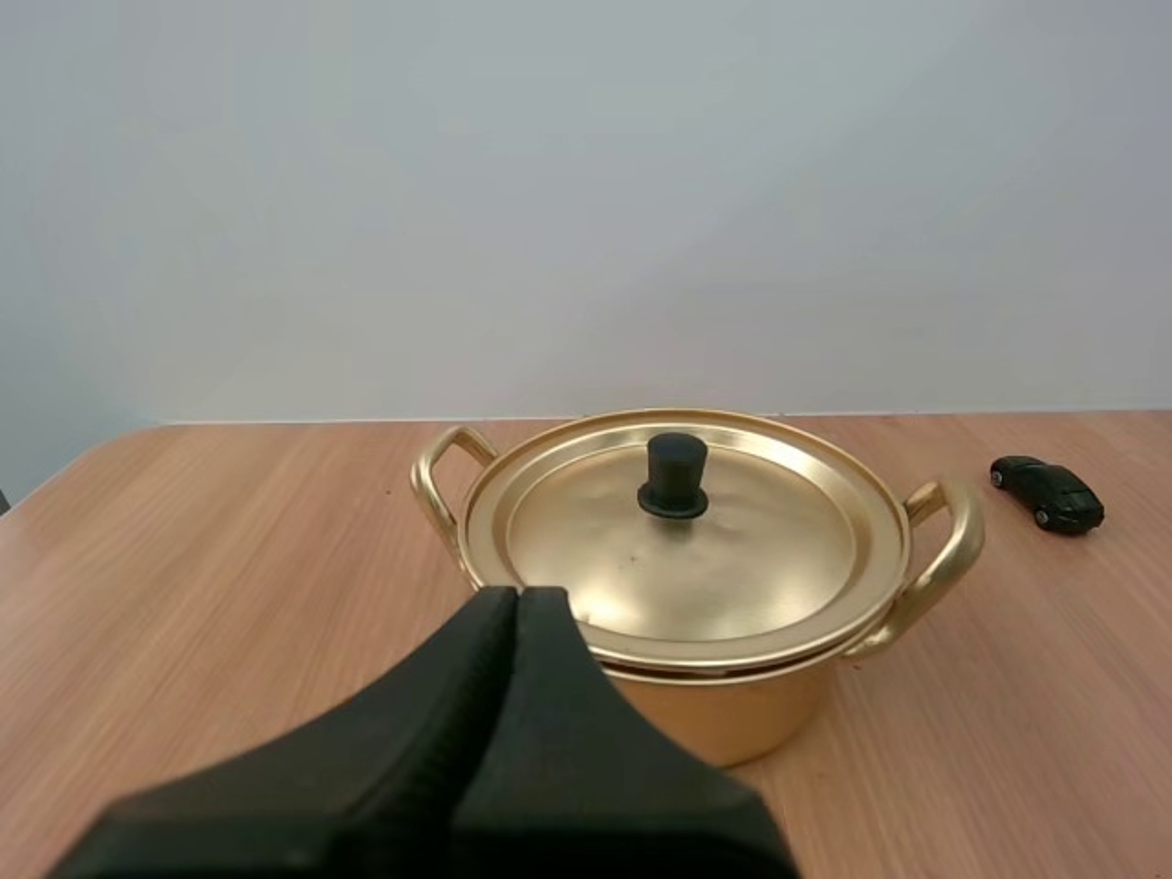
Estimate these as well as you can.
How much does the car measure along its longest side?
6.2 centimeters

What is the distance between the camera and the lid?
25.4 centimeters

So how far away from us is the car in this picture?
37.1 centimeters

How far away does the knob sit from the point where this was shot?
26.5 centimeters

